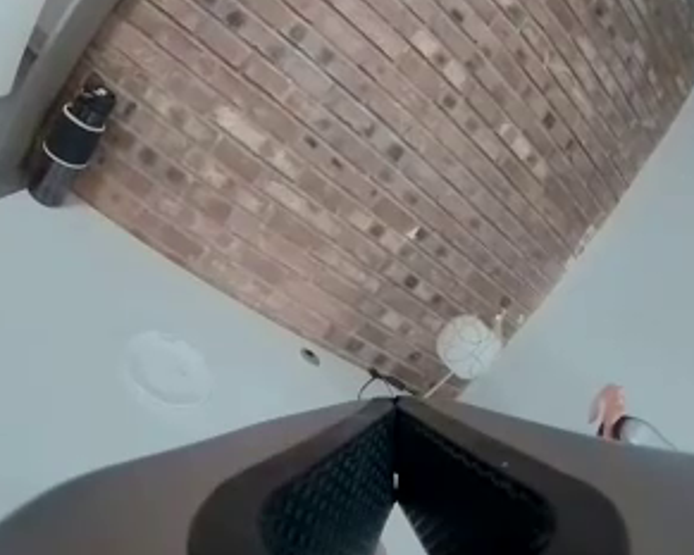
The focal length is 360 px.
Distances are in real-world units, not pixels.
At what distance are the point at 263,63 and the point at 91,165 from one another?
0.436 metres

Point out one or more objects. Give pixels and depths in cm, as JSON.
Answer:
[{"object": "plate", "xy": [170, 370], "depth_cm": 57.0}]

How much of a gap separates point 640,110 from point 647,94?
0.067 m

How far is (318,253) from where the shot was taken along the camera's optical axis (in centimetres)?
86.7

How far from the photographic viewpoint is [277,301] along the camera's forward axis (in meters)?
0.903

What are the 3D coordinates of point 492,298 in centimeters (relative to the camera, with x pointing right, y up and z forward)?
(43.2, -7.1, 102.7)

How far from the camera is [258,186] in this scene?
77.4 centimetres

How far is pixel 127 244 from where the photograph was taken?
0.737 meters

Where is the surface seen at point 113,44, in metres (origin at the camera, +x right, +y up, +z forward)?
(-0.498, 0.459, 0.592)

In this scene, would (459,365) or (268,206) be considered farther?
(268,206)

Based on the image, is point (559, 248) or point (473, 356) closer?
point (473, 356)

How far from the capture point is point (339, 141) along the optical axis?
29.87 inches

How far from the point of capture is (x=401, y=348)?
1042 millimetres

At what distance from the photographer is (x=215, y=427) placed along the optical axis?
54.8cm

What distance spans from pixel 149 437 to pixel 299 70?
2.313 feet

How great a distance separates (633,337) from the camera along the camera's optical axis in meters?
0.828

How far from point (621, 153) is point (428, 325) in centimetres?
82.2
